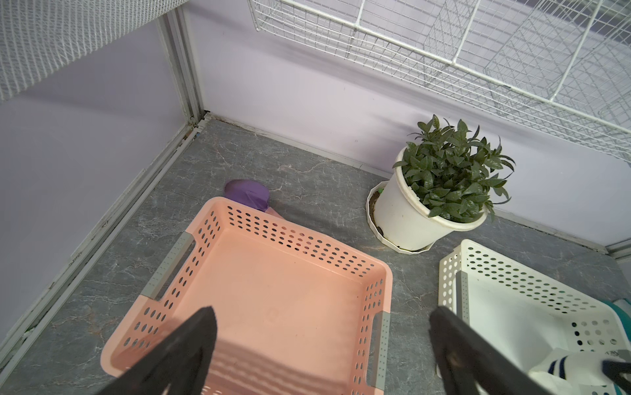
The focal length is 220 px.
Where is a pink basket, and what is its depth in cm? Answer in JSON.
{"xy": [293, 228], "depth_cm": 34.6}
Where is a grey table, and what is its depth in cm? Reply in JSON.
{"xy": [307, 191], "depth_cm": 48.5}
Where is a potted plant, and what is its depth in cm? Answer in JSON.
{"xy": [443, 177], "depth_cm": 37.6}
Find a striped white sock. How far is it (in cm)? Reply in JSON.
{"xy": [573, 365], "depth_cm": 33.7}
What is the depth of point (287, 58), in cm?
43.5
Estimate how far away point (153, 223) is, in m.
0.38
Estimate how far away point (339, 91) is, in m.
0.47
